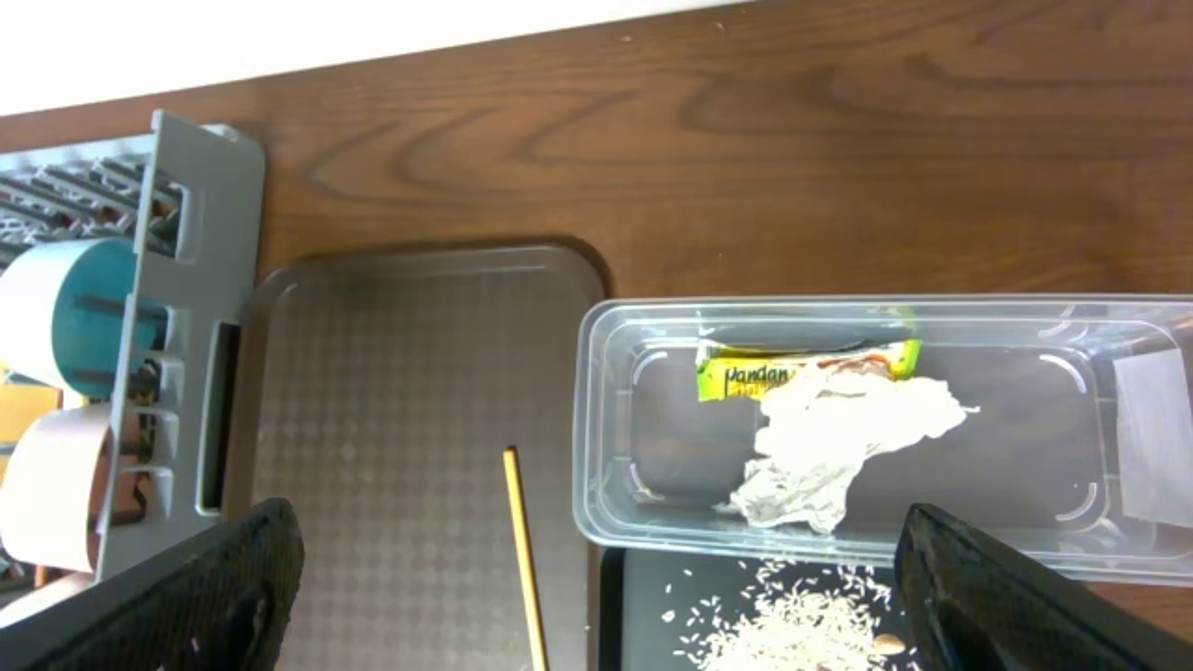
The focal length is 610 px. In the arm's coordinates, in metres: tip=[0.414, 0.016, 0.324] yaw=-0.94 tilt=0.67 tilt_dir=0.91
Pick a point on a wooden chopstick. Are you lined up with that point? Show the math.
Wooden chopstick: at (511, 450)
Going straight down, the gripper lands at: (694, 487)
Error right in the picture ≈ -0.130 m
Error up in the picture ≈ 0.024 m
Picture right, in the arm's axes = (cos(yaw), sin(yaw)) = (cos(-0.94), sin(-0.94)) = (0.590, -0.808)
Picture up, in the arm's axes = (-sin(yaw), cos(yaw)) = (0.808, 0.590)
Move = error right × picture right + error up × picture up = -0.130 × (0.590, -0.808) + 0.024 × (0.808, 0.590) = (-0.057, 0.119) m
New position = tip + move = (0.414, 0.016) + (-0.057, 0.119) = (0.357, 0.135) m
Length of the move = √((-0.057)² + 0.119²) = 0.132 m
Lined up (within 0.02 m)? 0.132 ≥ 0.02, so no
